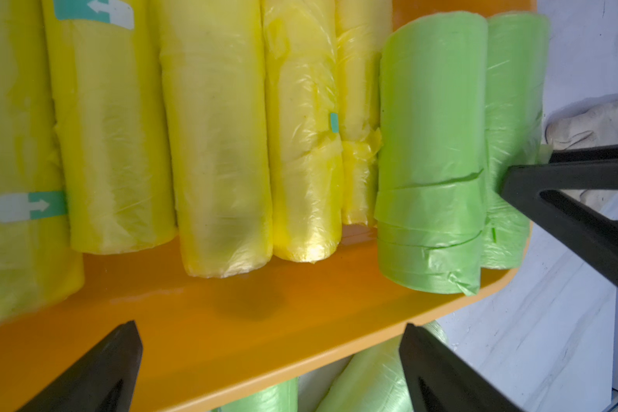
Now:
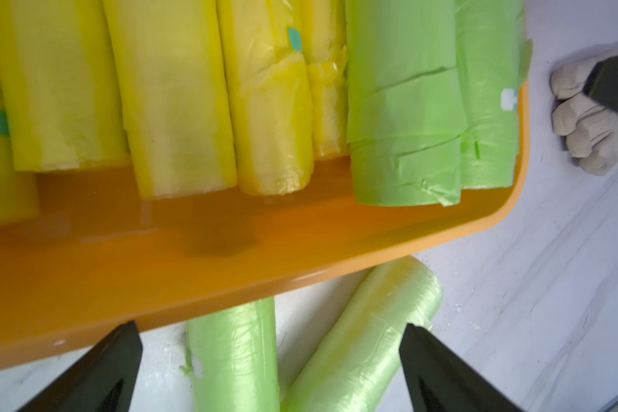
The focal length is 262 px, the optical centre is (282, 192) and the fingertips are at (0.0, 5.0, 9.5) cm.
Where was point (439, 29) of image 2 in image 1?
[471, 138]
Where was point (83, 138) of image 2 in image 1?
[141, 224]
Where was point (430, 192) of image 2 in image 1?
[455, 283]
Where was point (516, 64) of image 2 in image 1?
[532, 159]
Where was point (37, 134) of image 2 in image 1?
[100, 221]
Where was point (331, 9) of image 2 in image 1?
[367, 92]
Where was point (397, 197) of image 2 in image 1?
[424, 284]
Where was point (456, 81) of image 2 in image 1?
[482, 183]
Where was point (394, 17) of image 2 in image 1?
[432, 124]
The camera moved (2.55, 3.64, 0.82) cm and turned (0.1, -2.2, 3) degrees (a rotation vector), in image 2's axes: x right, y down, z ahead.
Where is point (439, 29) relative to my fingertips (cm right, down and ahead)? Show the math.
Same point in image 1: (471, 138)
Lens distortion: small
With the camera's turn undone = (471, 138) rotated by (-0.1, 2.2, -3) degrees = (483, 127)
Shift in y = 127 - 29 = 98 px
Pixels from centre = 127 - 192 = -65 px
Depth = (focal length · move down - pixels from centre · move ahead) / shift = (262 · 3.64 - (-65) · 0.82) / 98 = (953.68 - (-53.3)) / 98 = 1006.98 / 98 = 10.3 cm
Right of the camera ≈ 6.2 cm
Down from the camera ≈ -6.0 cm
Offset = (right, down, depth) - fingertips = (6.2, -6.0, 10.3) - (0.0, 5.0, 9.5) = (6.2, -11.0, 0.8) cm
Would the fingertips close on that exact spot? no
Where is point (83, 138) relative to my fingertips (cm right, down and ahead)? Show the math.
Same point in image 1: (141, 224)
Lens distortion: small
With the camera's turn undone = (141, 224) rotated by (-0.1, 2.2, -3) degrees = (156, 231)
Shift in y = 231 - 138 = 93 px
Pixels from centre = 231 - 192 = 39 px
Depth = (focal length · move down - pixels from centre · move ahead) / shift = (262 · 3.64 - 39 · 0.82) / 93 = (953.68 - 31.98) / 93 = 921.7 / 93 = 9.9 cm
Right of the camera = (x - centre x) · depth / focal length = (83 - 282) · 9.9 / 262 = -7.5 cm
Down from the camera = (y - centre y) · depth / focal length = (138 - 192) · 9.9 / 262 = -2.0 cm
Offset = (right, down, depth) - fingertips = (-7.5, -2.0, 9.9) - (0.0, 5.0, 9.5) = (-7.5, -7.0, 0.4) cm
Would the fingertips close on that exact spot? no
